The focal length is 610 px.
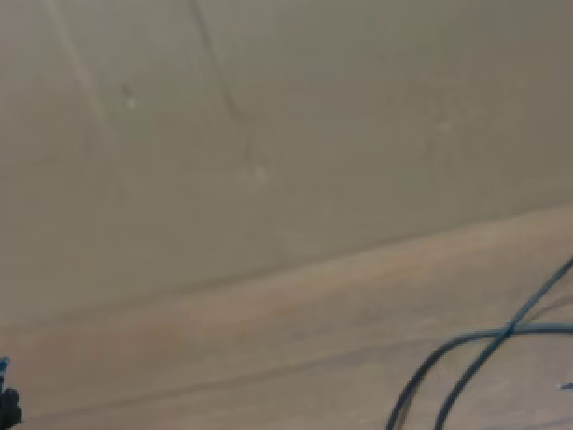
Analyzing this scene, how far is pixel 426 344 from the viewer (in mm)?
489

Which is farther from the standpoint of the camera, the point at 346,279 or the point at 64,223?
the point at 64,223

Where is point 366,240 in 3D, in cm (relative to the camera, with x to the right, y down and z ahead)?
(8.5, 2.5, 63.9)

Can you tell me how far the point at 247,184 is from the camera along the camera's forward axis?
628mm

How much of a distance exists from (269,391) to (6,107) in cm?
39.3

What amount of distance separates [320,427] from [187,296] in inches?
10.70

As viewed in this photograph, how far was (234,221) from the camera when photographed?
2.132 ft

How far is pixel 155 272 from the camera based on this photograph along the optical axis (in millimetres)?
693

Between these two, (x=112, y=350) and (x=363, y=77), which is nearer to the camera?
(x=363, y=77)

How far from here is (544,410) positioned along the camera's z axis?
400mm

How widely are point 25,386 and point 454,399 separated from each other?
17.28 inches

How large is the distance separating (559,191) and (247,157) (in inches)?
12.16

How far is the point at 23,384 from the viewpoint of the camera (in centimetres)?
64.1

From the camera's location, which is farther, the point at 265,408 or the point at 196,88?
the point at 196,88

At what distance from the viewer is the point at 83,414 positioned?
56.6 cm

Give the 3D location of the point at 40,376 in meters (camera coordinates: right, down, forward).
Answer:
(-0.256, 0.167, 0.644)

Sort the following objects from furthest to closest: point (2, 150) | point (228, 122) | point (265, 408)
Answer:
point (2, 150), point (228, 122), point (265, 408)

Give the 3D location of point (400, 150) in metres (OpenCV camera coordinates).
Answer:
(0.112, -0.064, 0.588)

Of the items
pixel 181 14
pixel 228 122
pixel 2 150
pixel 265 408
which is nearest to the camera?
pixel 265 408

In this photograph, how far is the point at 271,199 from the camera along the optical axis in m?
0.632

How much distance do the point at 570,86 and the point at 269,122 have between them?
281 mm

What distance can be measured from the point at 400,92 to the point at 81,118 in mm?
323

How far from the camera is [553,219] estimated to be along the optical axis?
57.3 centimetres
